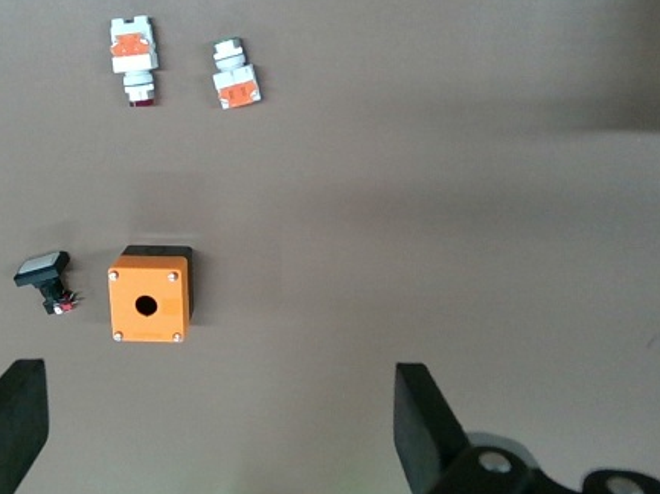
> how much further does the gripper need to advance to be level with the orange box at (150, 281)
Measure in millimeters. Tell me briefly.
About 396mm along the axis.
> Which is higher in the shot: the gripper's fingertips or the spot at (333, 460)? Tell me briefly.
The gripper's fingertips are higher in the shot.
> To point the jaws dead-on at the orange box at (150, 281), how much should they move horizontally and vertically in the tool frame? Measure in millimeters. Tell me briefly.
You'd move 94mm to the left and 77mm down.
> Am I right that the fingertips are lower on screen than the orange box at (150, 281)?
Yes.
